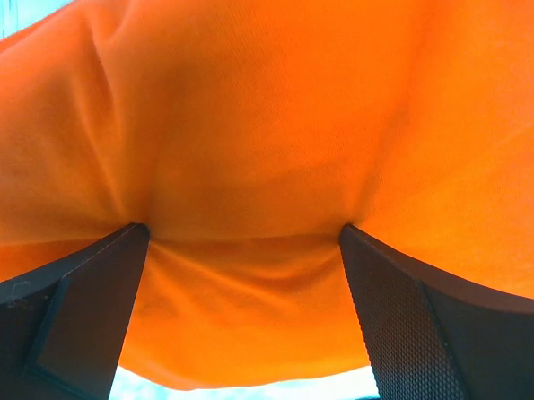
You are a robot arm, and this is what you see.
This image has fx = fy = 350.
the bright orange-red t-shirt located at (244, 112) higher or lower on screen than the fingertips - higher
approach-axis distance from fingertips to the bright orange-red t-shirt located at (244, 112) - 0.01m
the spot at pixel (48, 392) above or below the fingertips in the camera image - below
